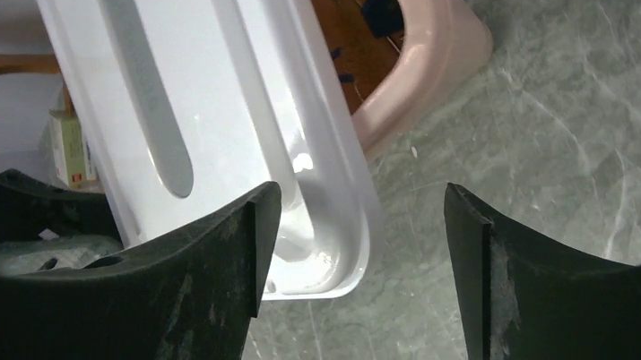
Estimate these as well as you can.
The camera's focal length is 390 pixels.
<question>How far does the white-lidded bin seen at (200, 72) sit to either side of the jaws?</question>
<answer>That's 2.9 inches to the left.</answer>
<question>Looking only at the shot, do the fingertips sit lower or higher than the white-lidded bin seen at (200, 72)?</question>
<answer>In the shot, the fingertips appear lower than the white-lidded bin seen at (200, 72).</answer>
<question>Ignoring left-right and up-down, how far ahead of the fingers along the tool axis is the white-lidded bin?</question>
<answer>It's 2.1 inches.</answer>
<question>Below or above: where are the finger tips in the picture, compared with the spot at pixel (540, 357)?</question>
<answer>The finger tips appear above the spot at pixel (540, 357) in the picture.</answer>
